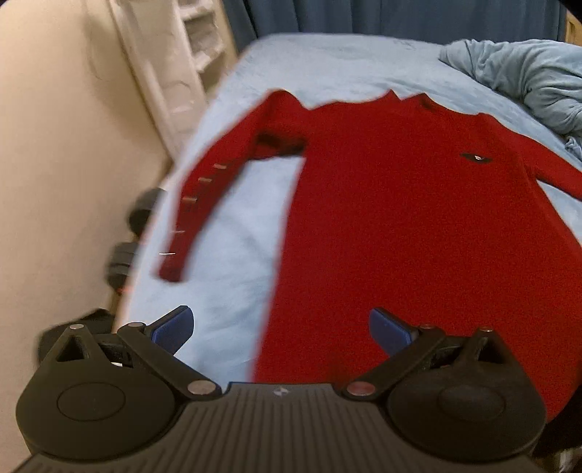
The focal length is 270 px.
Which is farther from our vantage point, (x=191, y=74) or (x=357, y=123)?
(x=191, y=74)

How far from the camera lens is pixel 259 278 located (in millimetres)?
298

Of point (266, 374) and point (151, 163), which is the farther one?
point (151, 163)

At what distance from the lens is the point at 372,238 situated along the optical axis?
30.4 cm

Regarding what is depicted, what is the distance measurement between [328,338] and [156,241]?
0.270m

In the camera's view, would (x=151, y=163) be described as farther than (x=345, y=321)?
Yes

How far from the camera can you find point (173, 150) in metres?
1.039

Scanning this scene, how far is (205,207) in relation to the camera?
13.44 inches

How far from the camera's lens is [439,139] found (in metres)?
0.412

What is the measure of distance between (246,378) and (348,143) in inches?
14.36

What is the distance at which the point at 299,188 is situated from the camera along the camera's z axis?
36.2 centimetres

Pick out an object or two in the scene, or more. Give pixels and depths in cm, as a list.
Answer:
- red long-sleeved garment (399, 203): 33.1 cm
- light blue bed sheet (232, 276): 30.5 cm
- cream wall (66, 146): 55.6 cm

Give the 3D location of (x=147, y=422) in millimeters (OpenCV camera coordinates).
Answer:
(-29, 38, 44)

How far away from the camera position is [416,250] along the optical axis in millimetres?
289

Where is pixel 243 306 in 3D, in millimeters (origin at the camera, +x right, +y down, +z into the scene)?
(-42, 63, 280)

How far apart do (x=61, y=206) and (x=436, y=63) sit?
136.9cm

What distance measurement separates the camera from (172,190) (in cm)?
42.6

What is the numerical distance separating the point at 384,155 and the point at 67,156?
2.647ft
